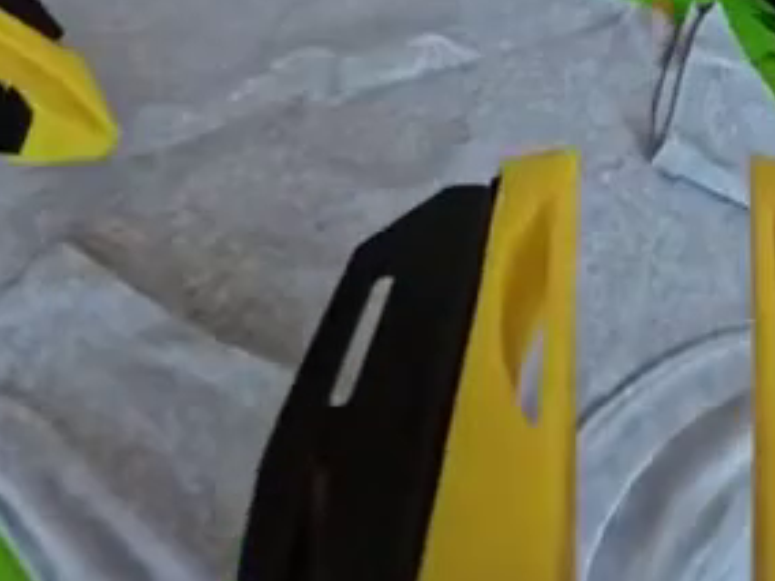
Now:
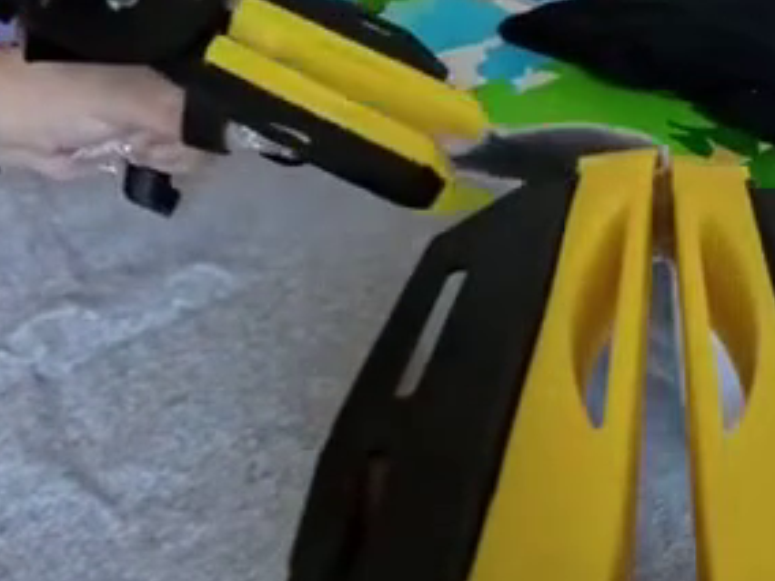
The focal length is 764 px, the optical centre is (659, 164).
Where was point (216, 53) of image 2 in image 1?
moved
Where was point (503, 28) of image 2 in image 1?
out of view
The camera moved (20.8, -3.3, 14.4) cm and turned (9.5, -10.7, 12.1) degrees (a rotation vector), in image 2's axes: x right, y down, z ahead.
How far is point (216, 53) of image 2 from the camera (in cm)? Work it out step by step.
Same point in image 1: it moved, so can't triangulate
Estimated depth: about 21.3 cm
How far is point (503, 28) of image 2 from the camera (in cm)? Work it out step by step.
Same point in image 1: out of view, so can't triangulate
Estimated depth: about 74.4 cm
